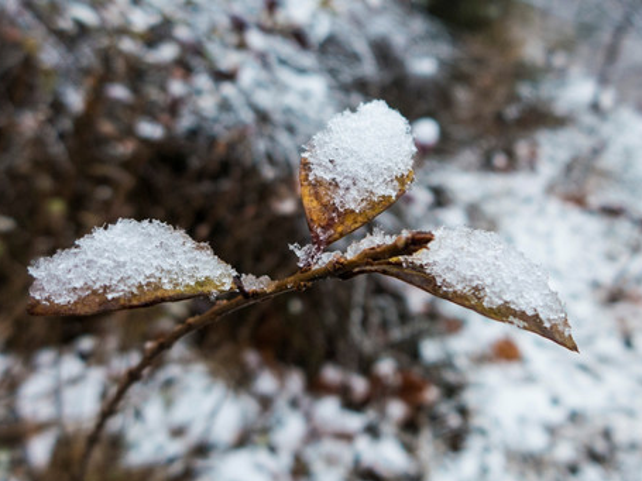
- range to the dried leaf near <483, 282>: 4.3 inches
